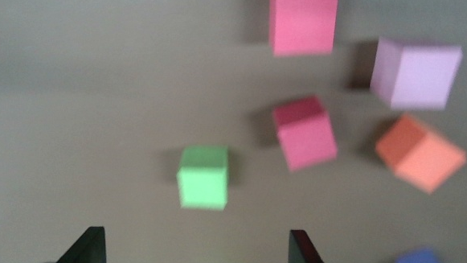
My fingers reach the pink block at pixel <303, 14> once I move 9.5 cm to the right, 16.0 cm up and 15.7 cm forward.
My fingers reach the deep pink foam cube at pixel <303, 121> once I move 11.1 cm to the right, 5.1 cm up and 20.5 cm forward.
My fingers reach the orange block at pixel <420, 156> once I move 26.0 cm to the right, 0.8 cm up and 21.7 cm forward.
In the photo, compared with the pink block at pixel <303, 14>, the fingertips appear lower.
